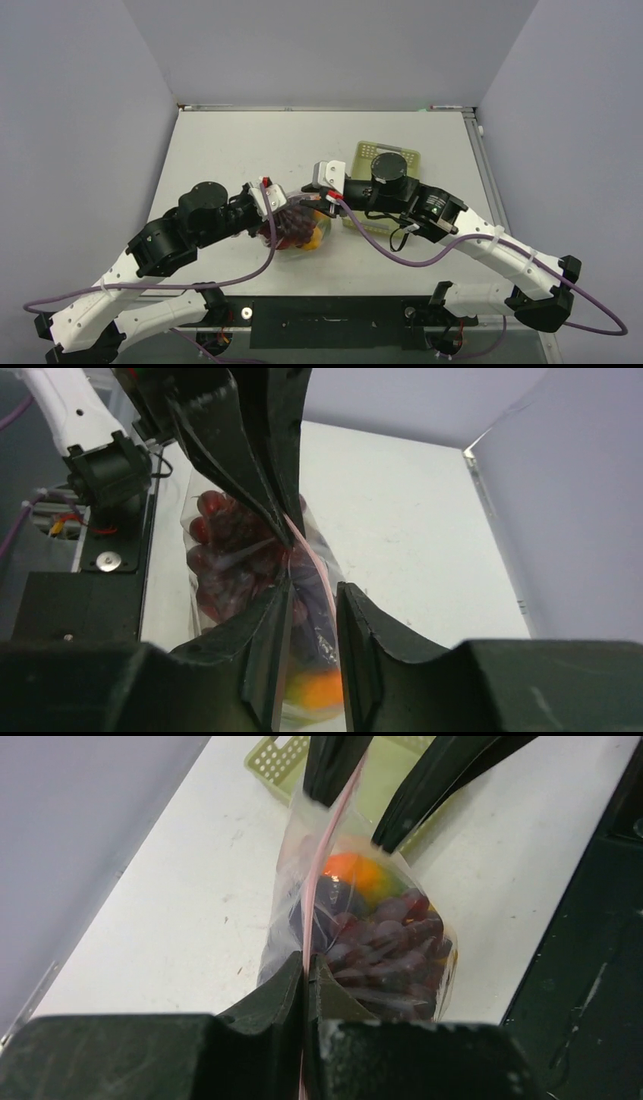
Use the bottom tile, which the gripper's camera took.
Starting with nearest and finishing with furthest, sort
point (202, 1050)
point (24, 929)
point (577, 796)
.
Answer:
point (202, 1050)
point (577, 796)
point (24, 929)

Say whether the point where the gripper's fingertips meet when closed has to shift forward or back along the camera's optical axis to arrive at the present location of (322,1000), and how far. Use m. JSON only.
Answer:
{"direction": "back", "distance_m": 0.060}

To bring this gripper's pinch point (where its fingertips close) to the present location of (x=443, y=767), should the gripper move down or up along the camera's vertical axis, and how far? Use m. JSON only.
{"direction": "up", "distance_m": 0.060}

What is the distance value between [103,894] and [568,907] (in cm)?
79.9

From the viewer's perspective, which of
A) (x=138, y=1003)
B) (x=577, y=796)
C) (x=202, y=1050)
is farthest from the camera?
(x=138, y=1003)

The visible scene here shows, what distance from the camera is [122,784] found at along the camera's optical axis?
0.63 meters

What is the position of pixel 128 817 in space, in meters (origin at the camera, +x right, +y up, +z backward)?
(-0.395, 0.215, -0.669)

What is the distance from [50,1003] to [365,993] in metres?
0.72

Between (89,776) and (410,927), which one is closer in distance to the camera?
(410,927)

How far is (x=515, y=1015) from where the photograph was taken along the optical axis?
379 millimetres

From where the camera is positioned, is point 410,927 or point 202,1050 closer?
point 202,1050

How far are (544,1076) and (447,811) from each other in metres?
0.36

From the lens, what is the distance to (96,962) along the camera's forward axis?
24.25 inches

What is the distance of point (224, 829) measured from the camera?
60.7cm

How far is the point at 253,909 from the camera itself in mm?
538

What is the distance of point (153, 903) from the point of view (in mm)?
613

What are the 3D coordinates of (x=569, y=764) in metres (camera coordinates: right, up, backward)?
(0.342, 0.215, -0.442)

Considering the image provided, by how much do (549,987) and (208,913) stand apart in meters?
0.50

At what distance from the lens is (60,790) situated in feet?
1.80

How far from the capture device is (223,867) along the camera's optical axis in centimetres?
58.2

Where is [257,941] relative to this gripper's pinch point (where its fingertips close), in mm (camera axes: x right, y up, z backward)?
(-93, -14, -369)

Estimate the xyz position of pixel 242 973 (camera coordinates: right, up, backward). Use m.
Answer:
(-0.120, -0.080, -0.511)

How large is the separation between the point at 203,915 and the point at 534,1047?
50.9 centimetres

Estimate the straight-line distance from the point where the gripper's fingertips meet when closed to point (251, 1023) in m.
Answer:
0.08

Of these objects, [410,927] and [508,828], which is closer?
[410,927]

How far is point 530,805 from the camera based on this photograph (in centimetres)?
44.4

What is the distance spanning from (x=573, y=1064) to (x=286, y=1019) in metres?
0.41
